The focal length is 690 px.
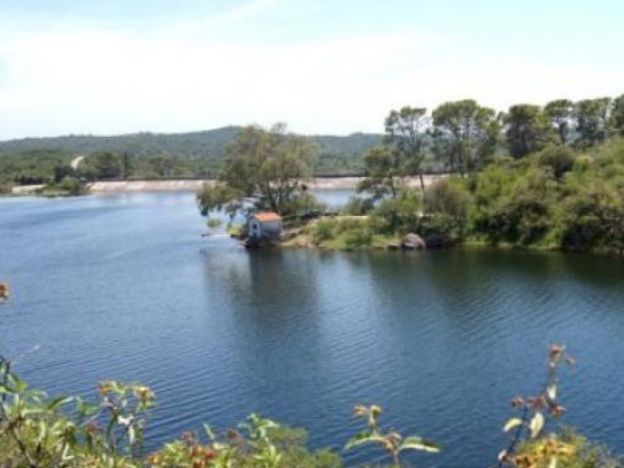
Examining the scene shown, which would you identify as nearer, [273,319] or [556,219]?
[273,319]

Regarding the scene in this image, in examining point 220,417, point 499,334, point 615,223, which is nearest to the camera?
point 220,417

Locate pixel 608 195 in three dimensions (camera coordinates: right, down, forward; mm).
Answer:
(25891, -3390, 58407)

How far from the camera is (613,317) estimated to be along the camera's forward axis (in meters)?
37.7

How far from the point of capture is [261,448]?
547cm

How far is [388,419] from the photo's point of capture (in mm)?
26362

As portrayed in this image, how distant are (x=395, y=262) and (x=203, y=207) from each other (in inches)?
1033

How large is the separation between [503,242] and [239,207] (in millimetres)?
28880

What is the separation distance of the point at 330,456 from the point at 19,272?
47.1 m

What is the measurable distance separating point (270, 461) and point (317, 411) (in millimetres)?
23223

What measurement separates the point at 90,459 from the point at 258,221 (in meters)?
66.2

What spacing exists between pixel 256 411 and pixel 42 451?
78.7 ft

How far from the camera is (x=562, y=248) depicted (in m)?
60.4

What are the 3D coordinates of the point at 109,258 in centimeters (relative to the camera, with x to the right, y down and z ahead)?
(-1894, 225, 6616)

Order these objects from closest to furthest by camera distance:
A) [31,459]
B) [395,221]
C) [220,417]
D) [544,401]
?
[544,401] < [31,459] < [220,417] < [395,221]

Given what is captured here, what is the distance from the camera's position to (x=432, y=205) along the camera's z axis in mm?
67536

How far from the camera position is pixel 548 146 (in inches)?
2885

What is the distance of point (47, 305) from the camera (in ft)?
157

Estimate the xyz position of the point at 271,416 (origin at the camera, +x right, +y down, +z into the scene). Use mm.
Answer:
(-1595, 7347, 28047)

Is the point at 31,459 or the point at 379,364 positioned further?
the point at 379,364

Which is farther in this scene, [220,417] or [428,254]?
[428,254]

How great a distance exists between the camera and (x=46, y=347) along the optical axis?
38.0 meters

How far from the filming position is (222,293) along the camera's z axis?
50289 millimetres
